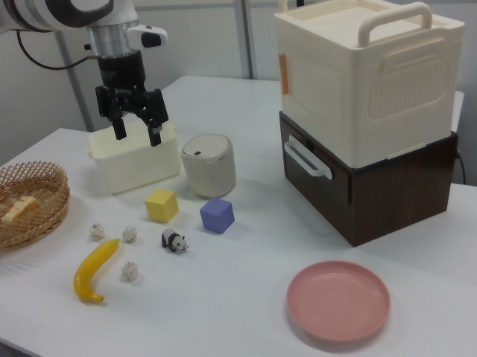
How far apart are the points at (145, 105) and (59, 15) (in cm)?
22.3
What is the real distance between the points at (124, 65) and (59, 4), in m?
0.151
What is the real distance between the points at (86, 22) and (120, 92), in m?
0.158
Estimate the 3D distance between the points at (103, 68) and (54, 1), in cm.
15.4
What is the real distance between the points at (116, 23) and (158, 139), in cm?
20.8
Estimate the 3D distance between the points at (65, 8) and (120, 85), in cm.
16.3
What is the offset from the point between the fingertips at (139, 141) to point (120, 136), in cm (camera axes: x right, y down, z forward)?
-4.0, -1.1, 1.7
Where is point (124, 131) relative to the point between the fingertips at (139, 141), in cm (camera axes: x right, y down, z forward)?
-3.4, -2.2, 2.2
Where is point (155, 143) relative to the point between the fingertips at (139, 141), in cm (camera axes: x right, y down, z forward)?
3.7, 0.7, -3.5
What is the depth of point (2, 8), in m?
0.676
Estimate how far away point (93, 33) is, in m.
0.732
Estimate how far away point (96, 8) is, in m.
0.665
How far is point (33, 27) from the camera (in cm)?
69.5
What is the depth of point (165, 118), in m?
0.800
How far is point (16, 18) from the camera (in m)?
0.685
